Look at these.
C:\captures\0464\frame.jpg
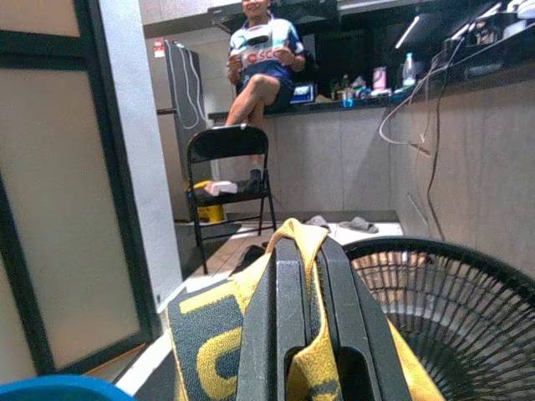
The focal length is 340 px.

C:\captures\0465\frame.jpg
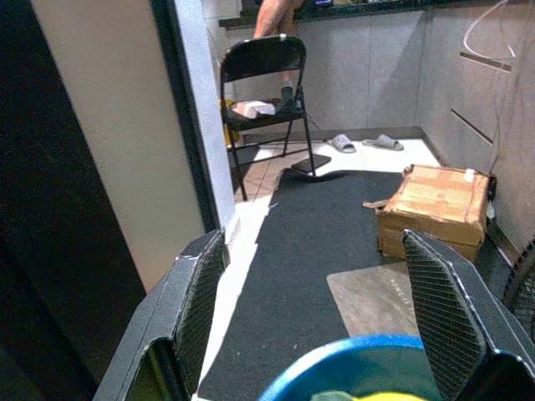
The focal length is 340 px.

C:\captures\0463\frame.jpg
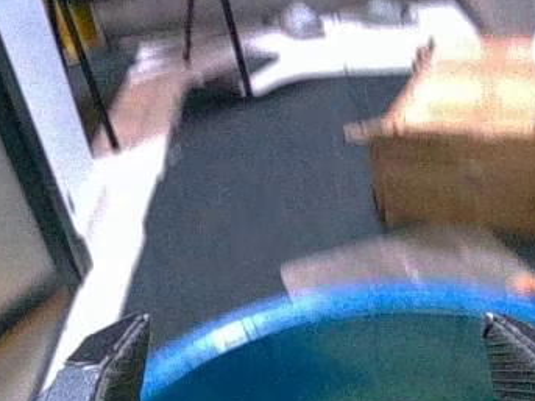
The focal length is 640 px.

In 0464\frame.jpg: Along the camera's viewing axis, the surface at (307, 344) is seven centimetres out.
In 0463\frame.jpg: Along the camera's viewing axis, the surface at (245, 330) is twenty-seven centimetres out.
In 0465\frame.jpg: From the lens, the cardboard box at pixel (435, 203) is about one hundred eight centimetres away.
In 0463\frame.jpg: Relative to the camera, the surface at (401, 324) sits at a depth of twenty-eight centimetres.
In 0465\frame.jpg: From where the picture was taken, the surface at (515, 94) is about one hundred four centimetres away.
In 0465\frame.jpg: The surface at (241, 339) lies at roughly ninety-three centimetres from the camera.
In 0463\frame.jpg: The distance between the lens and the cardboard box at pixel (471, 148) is one hundred one centimetres.
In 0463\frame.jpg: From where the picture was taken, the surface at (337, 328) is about twenty-eight centimetres away.
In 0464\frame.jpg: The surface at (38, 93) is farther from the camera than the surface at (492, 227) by twenty-five centimetres.
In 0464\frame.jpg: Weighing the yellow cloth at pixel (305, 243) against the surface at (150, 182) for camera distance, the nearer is the yellow cloth at pixel (305, 243).
